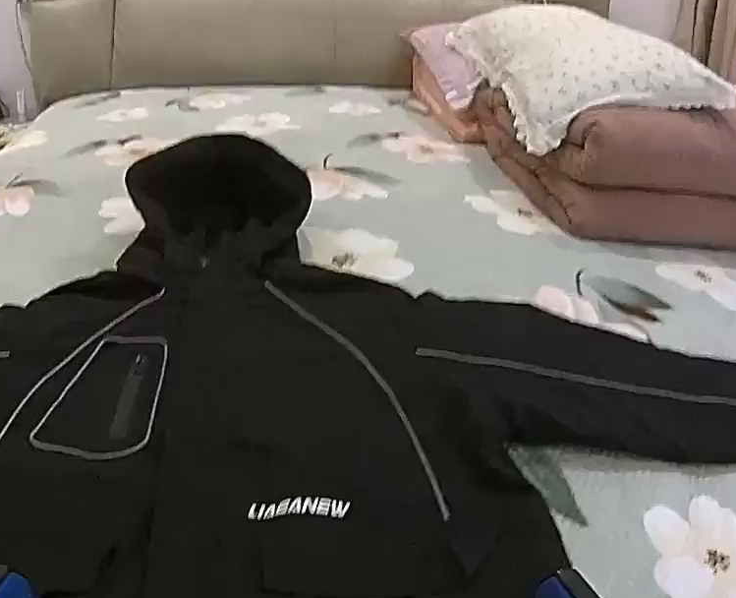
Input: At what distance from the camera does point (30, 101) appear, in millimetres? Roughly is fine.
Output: approximately 1775 millimeters
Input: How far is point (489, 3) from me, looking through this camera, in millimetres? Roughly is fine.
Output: approximately 1761 millimeters
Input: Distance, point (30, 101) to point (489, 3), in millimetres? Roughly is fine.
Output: approximately 1561 millimeters
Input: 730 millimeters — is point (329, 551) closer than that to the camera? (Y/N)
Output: Y
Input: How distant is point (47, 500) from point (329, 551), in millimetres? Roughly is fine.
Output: approximately 220 millimeters
